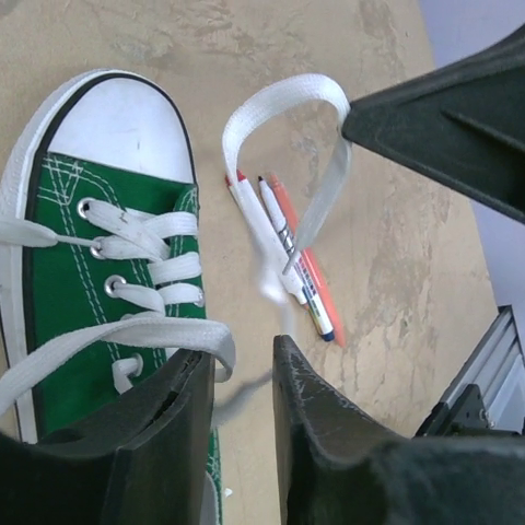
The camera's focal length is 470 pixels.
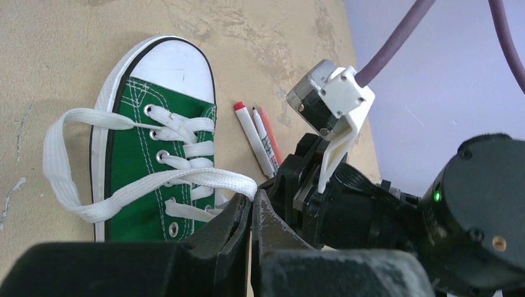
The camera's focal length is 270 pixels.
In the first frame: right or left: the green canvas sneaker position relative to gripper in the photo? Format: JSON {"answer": "left"}
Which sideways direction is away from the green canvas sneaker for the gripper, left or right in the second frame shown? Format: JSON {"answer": "right"}
